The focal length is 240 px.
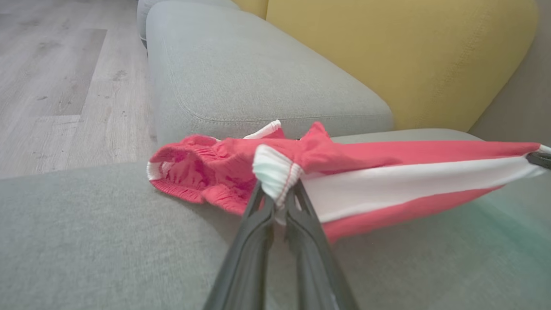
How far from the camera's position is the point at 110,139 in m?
0.791

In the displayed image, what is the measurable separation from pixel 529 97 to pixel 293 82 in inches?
26.79

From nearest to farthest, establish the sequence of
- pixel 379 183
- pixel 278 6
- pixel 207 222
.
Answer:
pixel 379 183 → pixel 207 222 → pixel 278 6

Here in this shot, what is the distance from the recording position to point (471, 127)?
758 millimetres

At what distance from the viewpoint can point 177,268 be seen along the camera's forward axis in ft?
0.513

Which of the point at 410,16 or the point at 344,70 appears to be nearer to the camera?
the point at 410,16

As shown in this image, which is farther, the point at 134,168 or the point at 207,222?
the point at 134,168

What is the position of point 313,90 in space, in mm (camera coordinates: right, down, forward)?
(85, -146, 539)

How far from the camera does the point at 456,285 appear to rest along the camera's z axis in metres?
0.181

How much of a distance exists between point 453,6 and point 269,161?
27.59 inches

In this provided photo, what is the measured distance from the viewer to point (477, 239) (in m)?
0.229

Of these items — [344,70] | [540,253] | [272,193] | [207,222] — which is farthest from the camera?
[344,70]

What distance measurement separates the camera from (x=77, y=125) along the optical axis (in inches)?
32.16

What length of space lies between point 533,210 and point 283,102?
42.1 centimetres

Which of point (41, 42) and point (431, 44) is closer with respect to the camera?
point (431, 44)

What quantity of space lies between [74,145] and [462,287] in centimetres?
97.5

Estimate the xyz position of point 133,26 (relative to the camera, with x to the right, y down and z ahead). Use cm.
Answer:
(-110.0, -99.7, 183.6)

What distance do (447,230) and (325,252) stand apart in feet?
0.769

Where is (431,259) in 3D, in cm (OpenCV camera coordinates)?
(13.5, 9.1, 19.8)

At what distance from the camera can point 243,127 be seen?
0.426 m

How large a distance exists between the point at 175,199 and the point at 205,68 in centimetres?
38.2

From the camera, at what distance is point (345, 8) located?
0.819m

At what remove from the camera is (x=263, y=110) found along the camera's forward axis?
0.452 m
